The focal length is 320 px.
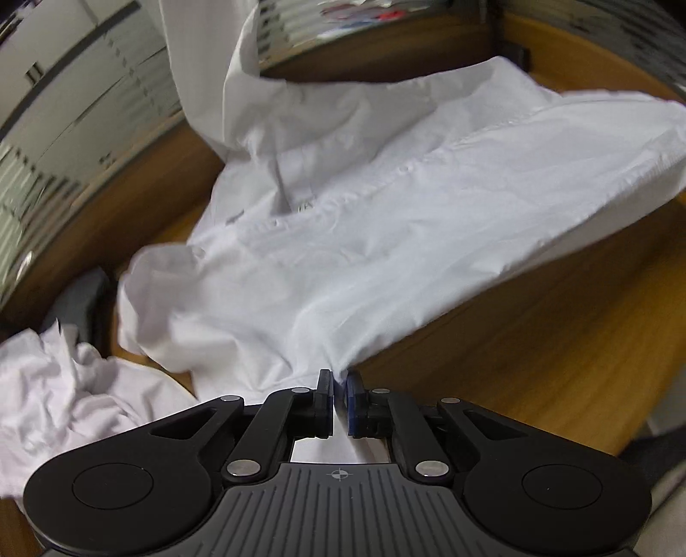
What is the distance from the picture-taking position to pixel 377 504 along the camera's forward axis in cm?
4.7

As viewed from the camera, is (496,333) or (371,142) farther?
(371,142)

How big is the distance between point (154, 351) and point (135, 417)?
9.8cm

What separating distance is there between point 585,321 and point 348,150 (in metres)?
0.32

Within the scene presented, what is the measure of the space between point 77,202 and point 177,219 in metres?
0.18

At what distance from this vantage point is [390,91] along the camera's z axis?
0.37 m

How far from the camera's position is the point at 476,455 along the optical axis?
61 mm

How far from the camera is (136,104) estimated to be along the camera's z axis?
36.2 centimetres

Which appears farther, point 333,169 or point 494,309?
point 333,169

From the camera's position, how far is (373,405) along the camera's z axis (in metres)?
0.10

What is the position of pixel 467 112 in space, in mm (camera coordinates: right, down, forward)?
(178, -252, 375)

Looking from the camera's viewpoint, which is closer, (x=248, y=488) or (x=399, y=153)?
(x=248, y=488)

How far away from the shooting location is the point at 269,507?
4.7 centimetres

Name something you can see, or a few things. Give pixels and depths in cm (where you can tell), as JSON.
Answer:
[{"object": "wooden table", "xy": [536, 343], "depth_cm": 22.6}, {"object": "white shirt", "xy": [365, 223]}]

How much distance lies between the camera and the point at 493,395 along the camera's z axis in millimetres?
218

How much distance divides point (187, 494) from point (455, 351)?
23.2 centimetres

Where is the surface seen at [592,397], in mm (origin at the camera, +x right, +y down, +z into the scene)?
(204, 87, 187)

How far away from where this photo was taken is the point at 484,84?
1.300 ft
